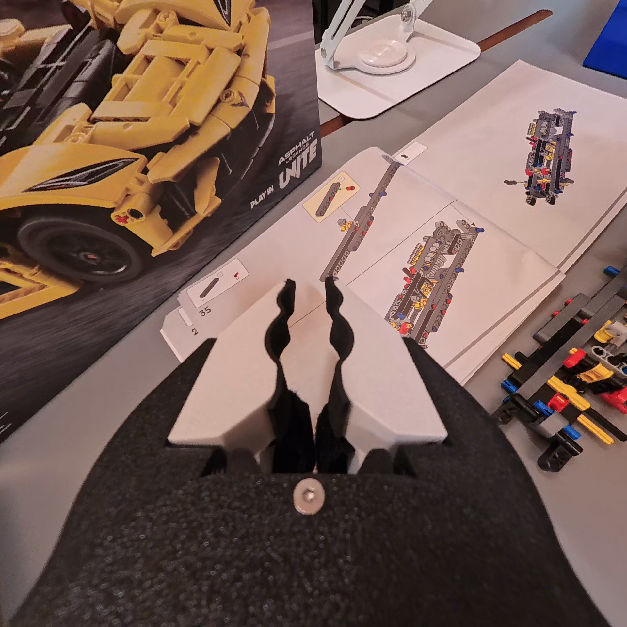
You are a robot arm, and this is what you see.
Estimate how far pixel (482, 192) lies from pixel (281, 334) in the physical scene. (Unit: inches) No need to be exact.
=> About 10 inches.
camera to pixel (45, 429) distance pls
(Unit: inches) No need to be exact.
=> About 8 inches.
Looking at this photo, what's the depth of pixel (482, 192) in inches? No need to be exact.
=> About 10 inches.
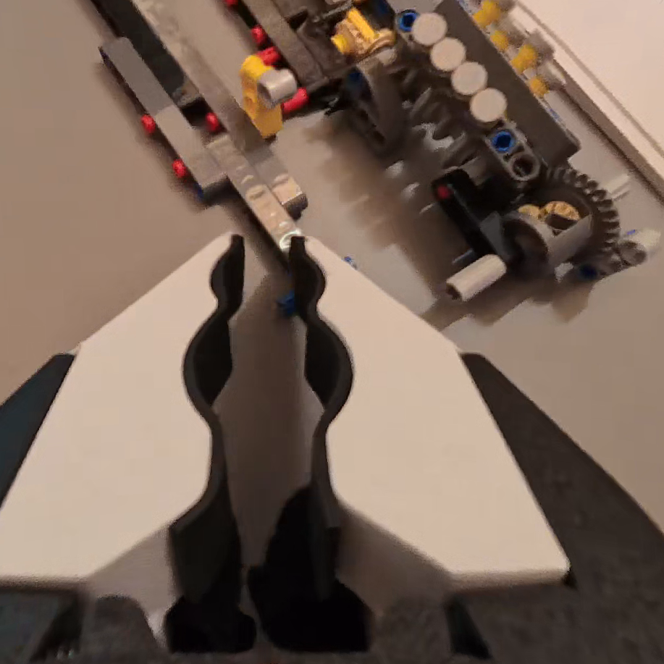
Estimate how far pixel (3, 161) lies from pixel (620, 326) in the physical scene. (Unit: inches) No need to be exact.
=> About 7 inches.
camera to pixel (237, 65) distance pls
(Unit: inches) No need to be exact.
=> About 7 inches.
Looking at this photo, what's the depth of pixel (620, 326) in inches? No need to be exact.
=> About 7 inches.
